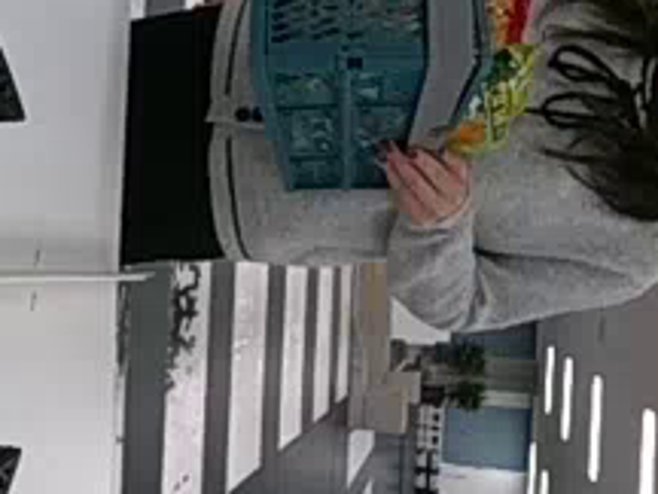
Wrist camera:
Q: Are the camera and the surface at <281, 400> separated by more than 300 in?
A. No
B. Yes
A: A.
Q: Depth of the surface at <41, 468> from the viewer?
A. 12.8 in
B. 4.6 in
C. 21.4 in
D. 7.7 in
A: C.
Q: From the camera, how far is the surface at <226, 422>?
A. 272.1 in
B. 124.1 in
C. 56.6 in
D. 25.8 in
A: B.
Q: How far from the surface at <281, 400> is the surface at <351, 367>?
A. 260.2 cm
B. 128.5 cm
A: A.
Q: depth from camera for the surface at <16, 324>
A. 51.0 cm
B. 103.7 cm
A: A.
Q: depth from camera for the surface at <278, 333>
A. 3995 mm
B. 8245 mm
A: A.
